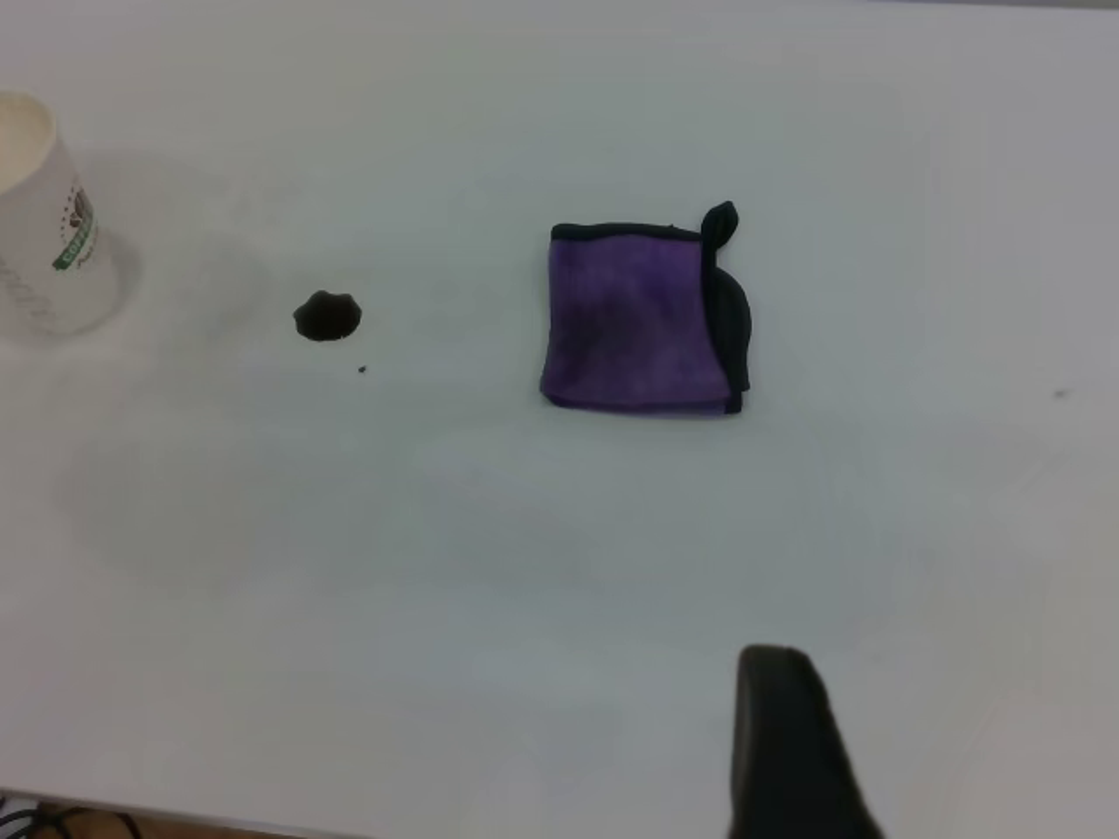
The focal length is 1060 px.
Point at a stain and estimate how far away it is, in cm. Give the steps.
Pixel: (327, 315)
Endpoints: (294, 316), (361, 316)
Apparent size = 361 − 294 = 67 px
True size ≈ 3.9 cm
Depth = focal length × true size ÷ apparent size = 1060 × 3.9 ÷ 67 = 61.7 cm
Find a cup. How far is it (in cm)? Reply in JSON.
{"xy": [60, 280], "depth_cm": 58.3}
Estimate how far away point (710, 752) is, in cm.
46.9
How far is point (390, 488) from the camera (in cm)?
54.9
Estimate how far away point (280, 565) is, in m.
0.53
